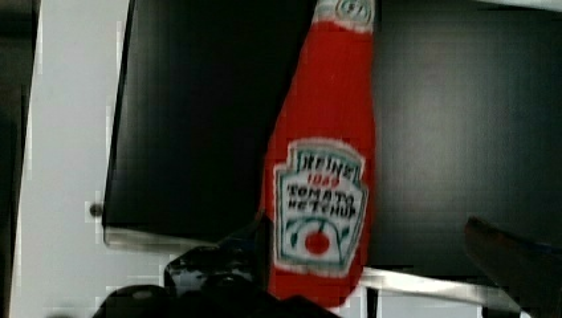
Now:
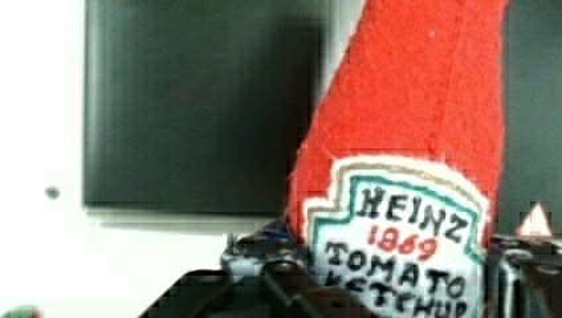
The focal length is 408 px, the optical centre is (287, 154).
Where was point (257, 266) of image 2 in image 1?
moved
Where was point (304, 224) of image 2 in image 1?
moved
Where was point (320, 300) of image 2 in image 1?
on the gripper
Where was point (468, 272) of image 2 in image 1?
moved
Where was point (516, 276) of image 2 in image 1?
moved
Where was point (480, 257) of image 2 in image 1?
moved
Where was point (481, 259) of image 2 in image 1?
moved
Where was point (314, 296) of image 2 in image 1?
on the gripper
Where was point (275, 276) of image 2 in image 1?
on the gripper
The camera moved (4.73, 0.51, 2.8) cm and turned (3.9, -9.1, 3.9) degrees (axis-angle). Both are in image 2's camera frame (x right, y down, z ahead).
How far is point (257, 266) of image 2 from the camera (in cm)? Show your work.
Same point in image 1: it moved, so can't triangulate
Depth: about 11.1 cm
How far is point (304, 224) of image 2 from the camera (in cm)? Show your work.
Same point in image 1: it moved, so can't triangulate
Depth: about 12.6 cm
